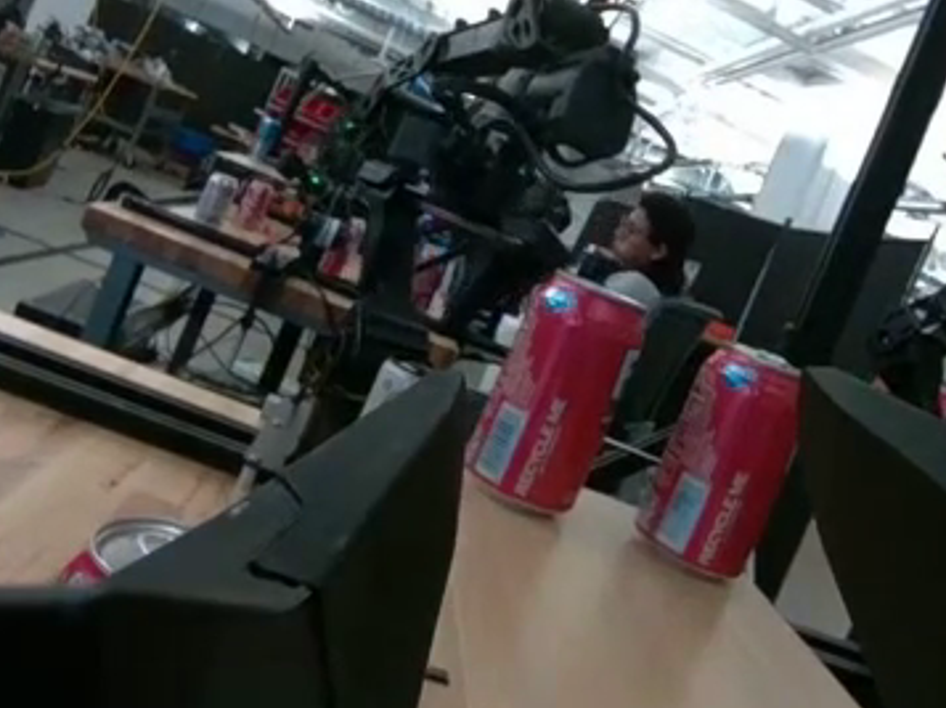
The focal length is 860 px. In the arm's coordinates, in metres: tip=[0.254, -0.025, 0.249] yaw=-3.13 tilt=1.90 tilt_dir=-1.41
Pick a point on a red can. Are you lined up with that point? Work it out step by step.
Red can: pixel (536, 441)
Spot straight below the gripper: below the image
Gap right in the image ≈ 0.006 m
Gap up in the image ≈ 0.339 m
Image right, in the arm's axes = (cos(yaw), sin(yaw)) = (cos(-3.13), sin(-3.13)) = (-1.000, -0.012)
Image up, in the arm's axes = (-sin(yaw), cos(yaw)) = (0.012, -1.000)
Move = gap right × image right + gap up × image up = 0.006 × (-1.000, -0.012) + 0.339 × (0.012, -1.000) = (-0.002, -0.339) m
Target = tip + move = (0.254, -0.025) + (-0.002, -0.339) = (0.252, -0.364) m
Length of the move = √((-0.002)² + (-0.339)²) = 0.339 m
Lined up (within 0.02 m)? 0.339 ≥ 0.02, so no
